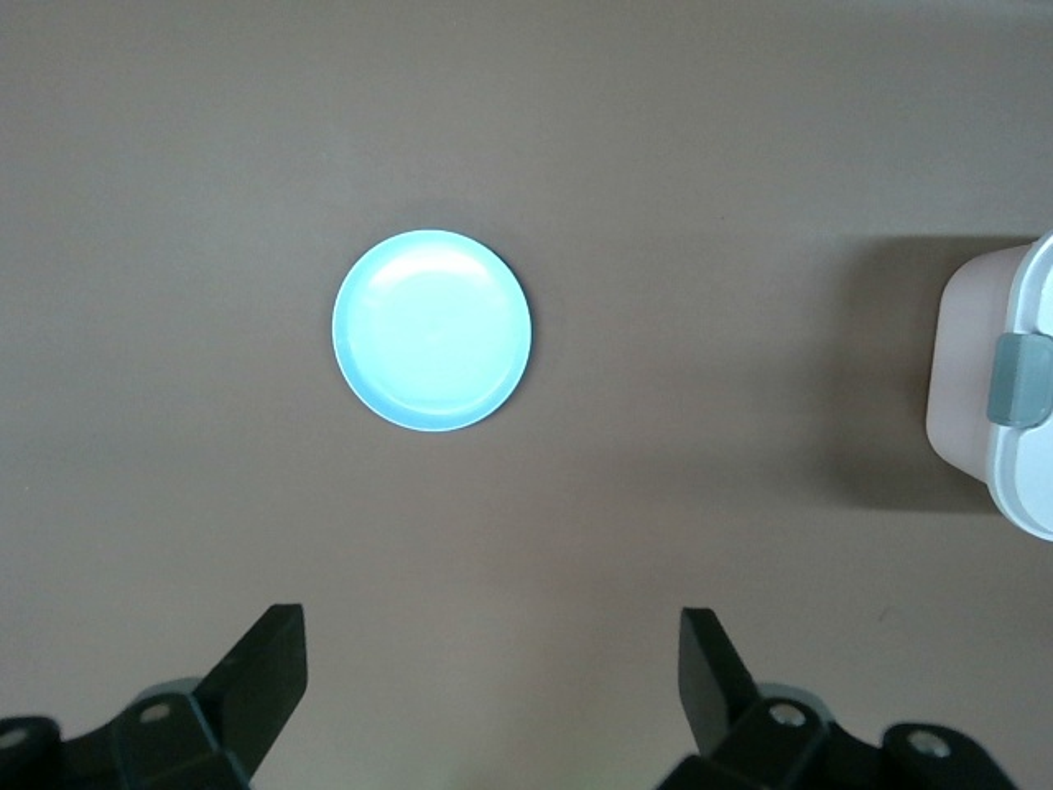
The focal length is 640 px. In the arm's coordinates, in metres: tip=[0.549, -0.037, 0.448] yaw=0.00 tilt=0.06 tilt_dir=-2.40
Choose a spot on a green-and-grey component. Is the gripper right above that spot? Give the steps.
Green-and-grey component: pixel (1022, 377)
Spot straight below the gripper: (542, 406)
Gap right in the picture ≈ 0.334 m
Gap up in the picture ≈ 0.038 m
Picture right, in the arm's axes = (cos(yaw), sin(yaw)) = (cos(0.00), sin(0.00)) = (1.000, 0.000)
Picture up, in the arm's axes = (-sin(yaw), cos(yaw)) = (0.000, 1.000)
Move = gap right * picture right + gap up * picture up = 0.334 * (1.000, 0.000) + 0.038 * (0.000, 1.000) = (0.334, 0.038) m
Target = tip + move = (0.549, -0.037) + (0.334, 0.038) = (0.883, 0.001) m
Length of the move = sqrt(0.334^2 + 0.038^2) = 0.336 m
Lined up (within 0.02 m)? 0.336 >= 0.02, so no
